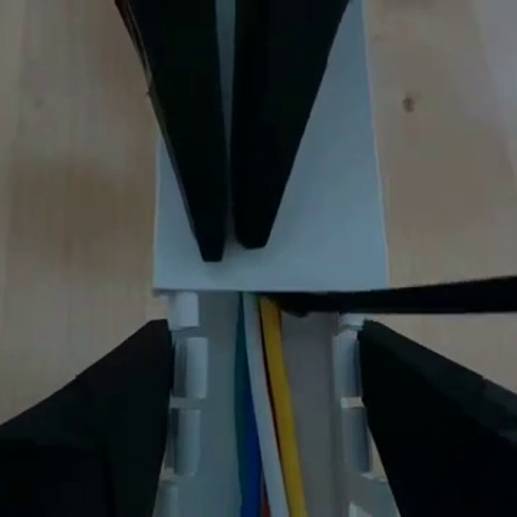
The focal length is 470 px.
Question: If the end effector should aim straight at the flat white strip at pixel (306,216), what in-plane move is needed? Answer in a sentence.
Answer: To aim the arm at the flat white strip at pixel (306,216), jog it 0.8 centimetres right and 3.0 centimetres up.

